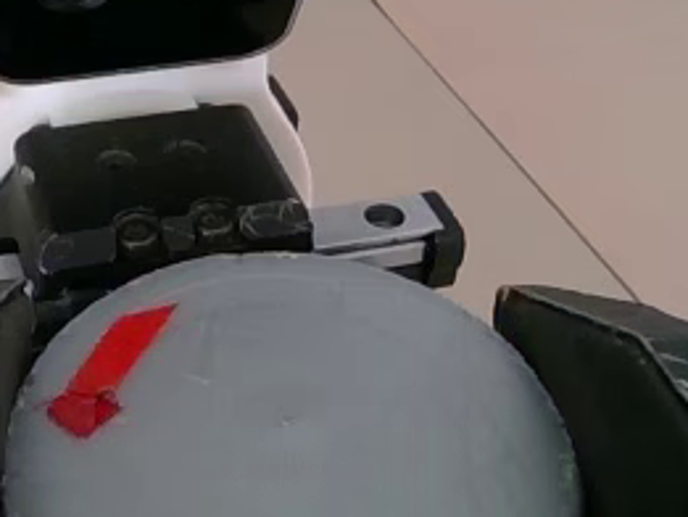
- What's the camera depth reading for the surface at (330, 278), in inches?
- 3.9 inches
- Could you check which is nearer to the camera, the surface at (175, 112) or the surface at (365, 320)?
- the surface at (365, 320)
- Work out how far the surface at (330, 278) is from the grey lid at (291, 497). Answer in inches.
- 1.0 inches
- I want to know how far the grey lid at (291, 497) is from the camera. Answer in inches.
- 3.1 inches
